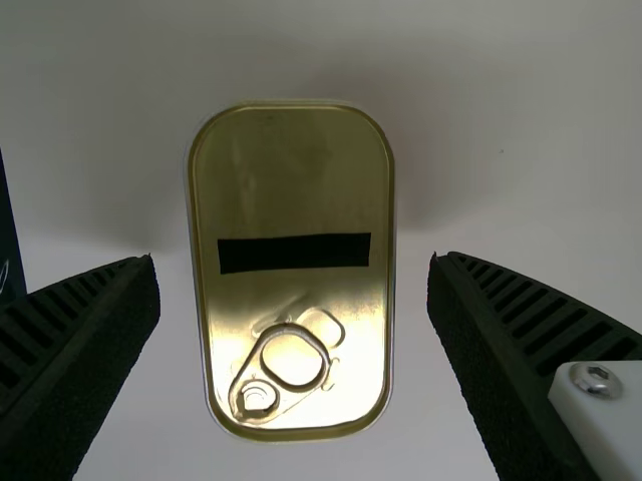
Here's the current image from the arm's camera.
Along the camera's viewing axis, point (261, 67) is 143 millimeters out.
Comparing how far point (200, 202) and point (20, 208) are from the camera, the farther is point (20, 208).
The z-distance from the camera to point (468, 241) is 165 millimeters.
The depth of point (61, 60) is 137 millimeters.
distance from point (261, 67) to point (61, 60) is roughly 69 millimeters
